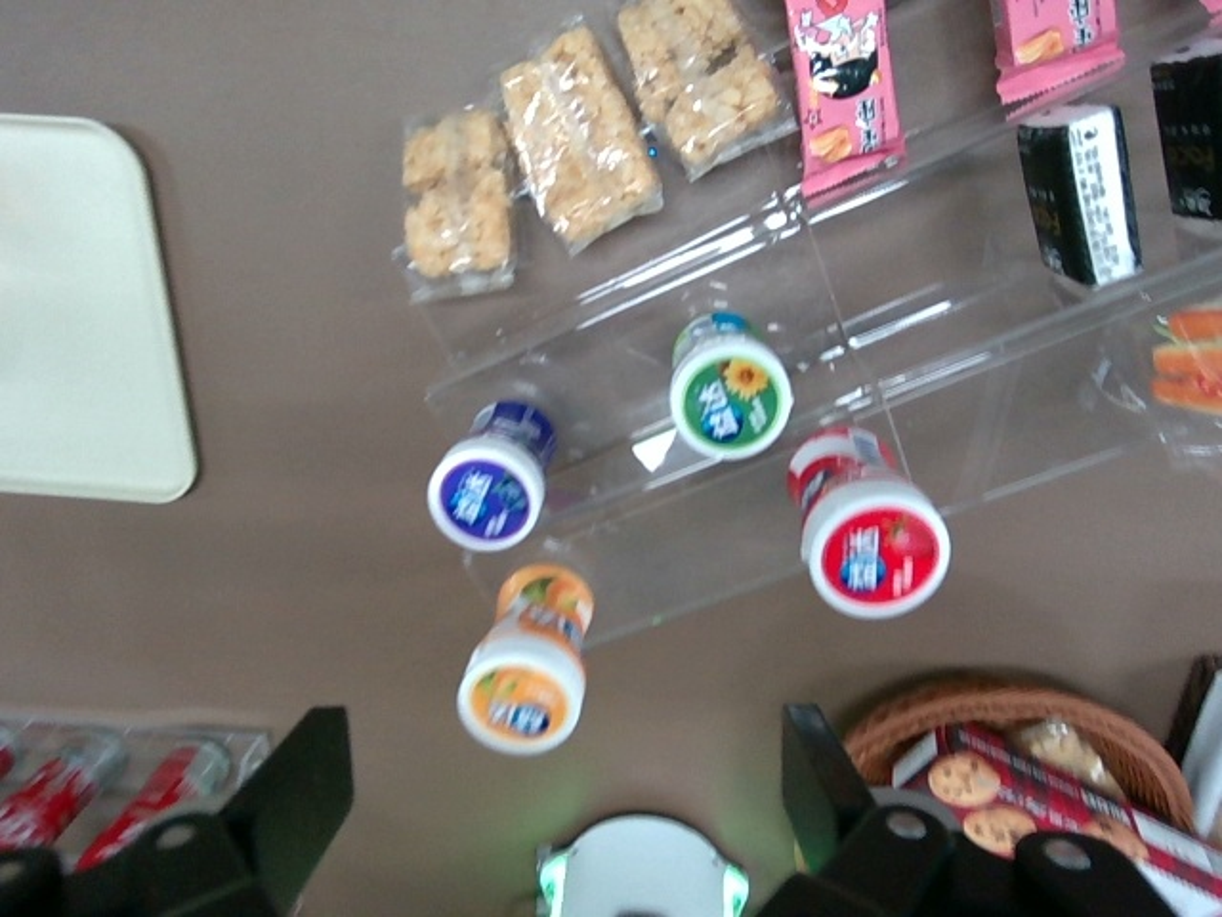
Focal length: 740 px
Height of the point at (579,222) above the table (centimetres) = 5.0
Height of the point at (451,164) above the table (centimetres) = 3.7
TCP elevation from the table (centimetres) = 36.9
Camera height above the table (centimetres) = 49.3
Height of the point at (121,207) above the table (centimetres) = 0.0
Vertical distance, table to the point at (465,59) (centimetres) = 0.0
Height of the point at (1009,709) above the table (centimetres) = 5.0
